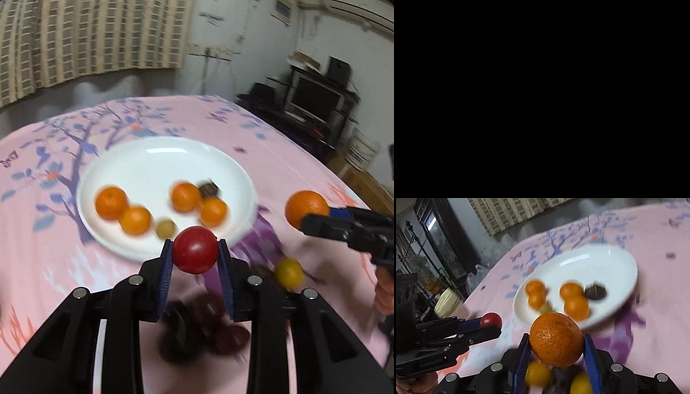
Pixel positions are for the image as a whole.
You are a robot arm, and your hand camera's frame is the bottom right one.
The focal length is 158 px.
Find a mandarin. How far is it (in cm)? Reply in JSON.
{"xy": [556, 344], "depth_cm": 10.1}
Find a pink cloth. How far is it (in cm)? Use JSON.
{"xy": [684, 303], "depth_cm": 17.7}
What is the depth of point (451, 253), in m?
1.407
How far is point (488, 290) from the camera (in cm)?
52.4
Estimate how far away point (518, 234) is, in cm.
129.5
